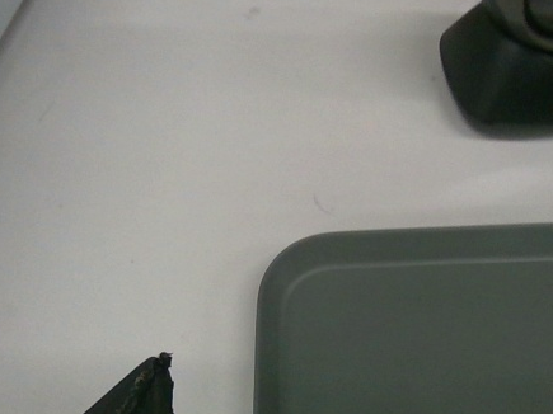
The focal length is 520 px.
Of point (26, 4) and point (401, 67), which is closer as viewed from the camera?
point (401, 67)

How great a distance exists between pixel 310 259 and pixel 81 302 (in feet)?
0.349

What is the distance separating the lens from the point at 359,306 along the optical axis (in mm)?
225

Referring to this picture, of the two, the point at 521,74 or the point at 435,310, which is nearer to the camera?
the point at 435,310

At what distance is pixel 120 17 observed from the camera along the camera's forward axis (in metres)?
0.388

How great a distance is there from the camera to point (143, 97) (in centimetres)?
33.1

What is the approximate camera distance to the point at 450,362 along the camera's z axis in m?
0.206

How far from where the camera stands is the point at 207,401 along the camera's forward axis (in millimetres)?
208

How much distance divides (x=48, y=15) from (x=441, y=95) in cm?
27.9

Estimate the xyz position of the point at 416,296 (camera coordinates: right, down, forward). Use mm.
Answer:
(63, 41, 226)

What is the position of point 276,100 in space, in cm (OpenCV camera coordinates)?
(0.0, -6.5, 32.3)

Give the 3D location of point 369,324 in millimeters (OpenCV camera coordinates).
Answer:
(40, 52, 220)

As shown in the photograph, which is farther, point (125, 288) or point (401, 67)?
point (401, 67)

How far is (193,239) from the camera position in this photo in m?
0.260

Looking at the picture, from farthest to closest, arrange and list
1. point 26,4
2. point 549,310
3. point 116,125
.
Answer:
point 26,4
point 116,125
point 549,310

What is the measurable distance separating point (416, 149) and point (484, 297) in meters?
0.102

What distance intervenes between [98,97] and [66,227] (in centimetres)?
10.1

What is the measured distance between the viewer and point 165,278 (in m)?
0.246

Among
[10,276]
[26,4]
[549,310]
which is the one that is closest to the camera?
[549,310]

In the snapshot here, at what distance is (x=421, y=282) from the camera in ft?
0.756

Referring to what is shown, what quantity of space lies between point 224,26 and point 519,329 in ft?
0.925

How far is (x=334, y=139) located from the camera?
0.984 ft
